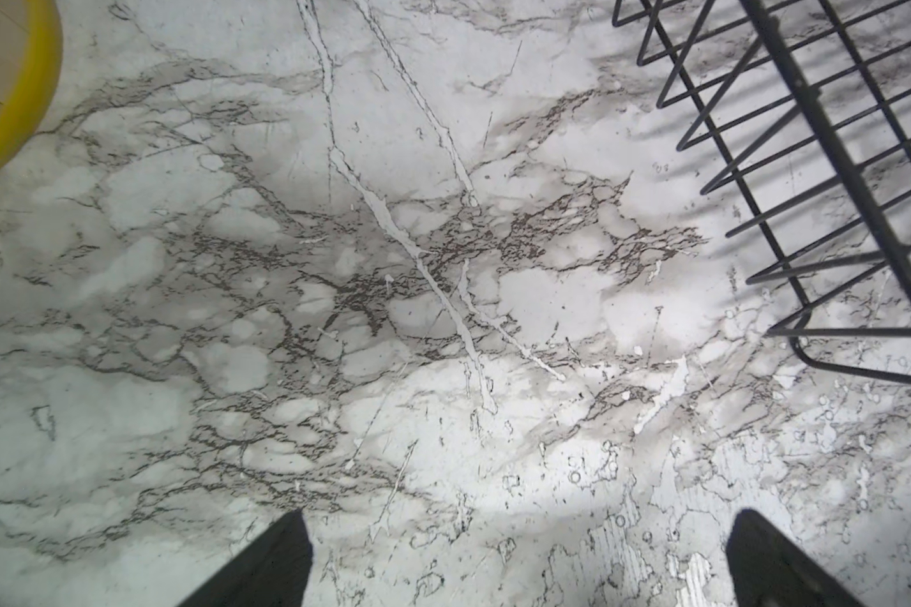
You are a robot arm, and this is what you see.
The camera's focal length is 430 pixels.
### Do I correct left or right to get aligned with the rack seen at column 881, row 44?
Going by the photo, right.

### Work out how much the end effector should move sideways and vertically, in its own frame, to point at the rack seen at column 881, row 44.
The gripper should go 9.7 in to the right and 3.8 in up.

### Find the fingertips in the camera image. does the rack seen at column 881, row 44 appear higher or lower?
In the camera image, the rack seen at column 881, row 44 appears higher than the fingertips.

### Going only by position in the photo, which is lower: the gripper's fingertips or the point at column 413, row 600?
In the photo, the point at column 413, row 600 appears lower than the gripper's fingertips.

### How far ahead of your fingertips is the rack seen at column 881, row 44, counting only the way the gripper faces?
10.2 in.

